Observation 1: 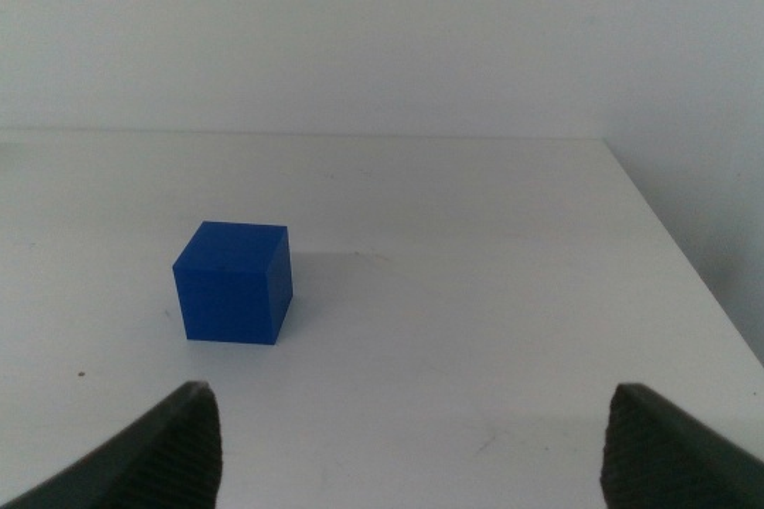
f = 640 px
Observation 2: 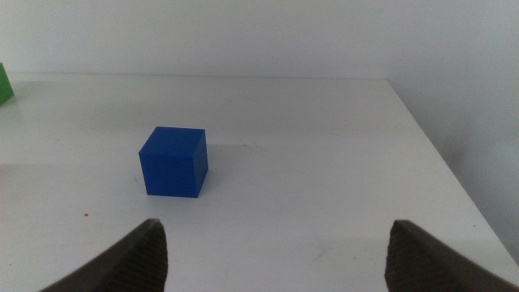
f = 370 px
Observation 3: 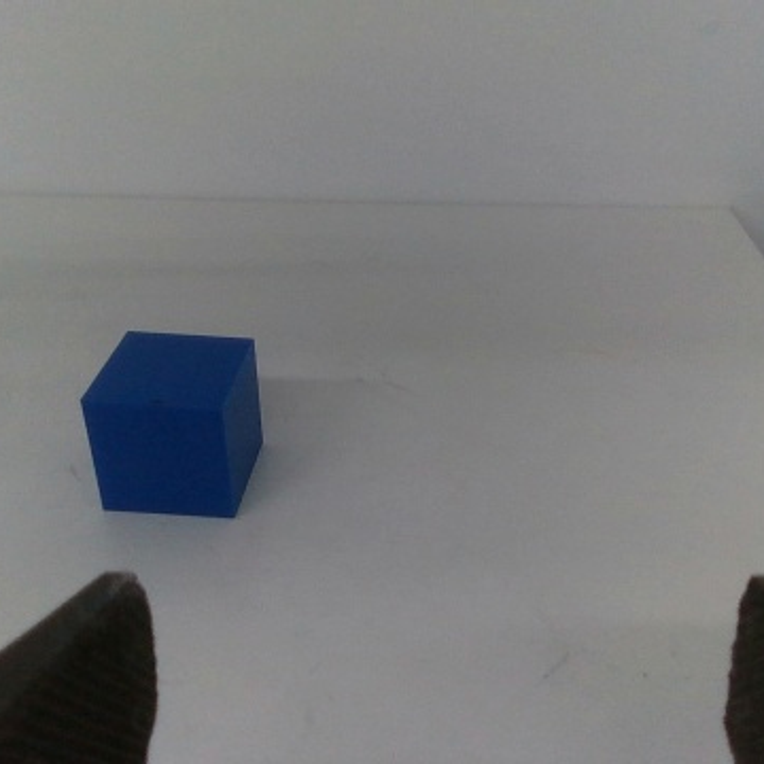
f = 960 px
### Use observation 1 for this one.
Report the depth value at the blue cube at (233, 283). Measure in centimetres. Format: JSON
{"answer_cm": 33.8}

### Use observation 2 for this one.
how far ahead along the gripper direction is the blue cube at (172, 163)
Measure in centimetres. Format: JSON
{"answer_cm": 21.1}

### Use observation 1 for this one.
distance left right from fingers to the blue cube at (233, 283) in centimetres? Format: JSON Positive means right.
{"right_cm": -8.5}

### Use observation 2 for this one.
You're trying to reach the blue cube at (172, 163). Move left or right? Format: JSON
{"answer": "left"}

